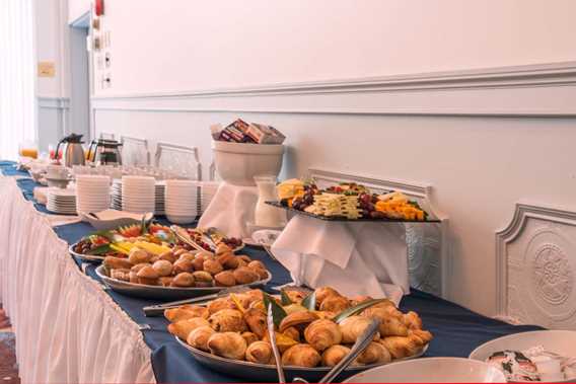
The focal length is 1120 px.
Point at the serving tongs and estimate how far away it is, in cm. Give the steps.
Position in the image: (191, 301)
Opposite edges: (144, 312), (249, 288)
Size in the image = √((249 − 144)² + (312 − 288)²) = 108 px
True size ≈ 24.6 cm
Distance = focal length × true size / size in the image = 1120 × 24.6 / 108 = 255.1 cm
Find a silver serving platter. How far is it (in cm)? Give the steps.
Position in the image: (165, 290)
Opposite edges: (104, 284), (265, 284)
Size in the image = 265 − 104 = 161 px
True size ≈ 38.4 cm
Distance = focal length × true size / size in the image = 1120 × 38.4 / 161 = 267.1 cm
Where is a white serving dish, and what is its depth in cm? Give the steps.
Position in the image: (114, 219)
Opposite edges: (82, 219), (153, 216)
Size in the image = √((153 − 82)² + (219 − 216)²) = 71 px
True size ≈ 23.9 cm
Distance = focal length × true size / size in the image = 1120 × 23.9 / 71 = 377.0 cm
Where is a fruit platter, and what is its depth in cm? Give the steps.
Position in the image: (348, 203)
Opposite edges: (267, 203), (439, 221)
Size in the image = √((439 − 267)² + (221 − 203)²) = 173 px
True size ≈ 42.8 cm
Distance = focal length × true size / size in the image = 1120 × 42.8 / 173 = 277.1 cm
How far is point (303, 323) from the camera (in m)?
2.168
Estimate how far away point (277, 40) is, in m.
4.028
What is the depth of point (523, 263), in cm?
267.0
